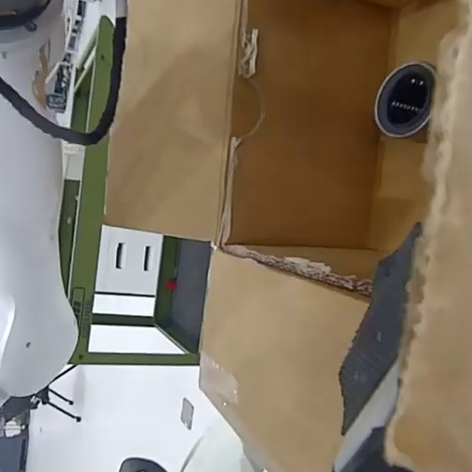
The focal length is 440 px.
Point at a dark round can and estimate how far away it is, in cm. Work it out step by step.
Location: (408, 99)
Edges: (398, 137), (410, 63)
Apparent span = sqrt((410 - 398)^2 + (137 - 63)^2) = 75 px
True span: about 5.0 cm
Distance = focal length * true span / apparent span = 440 * 5.0 / 75 = 29.3 cm
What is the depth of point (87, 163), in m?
0.867
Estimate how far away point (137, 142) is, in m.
0.406
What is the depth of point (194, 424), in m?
1.957
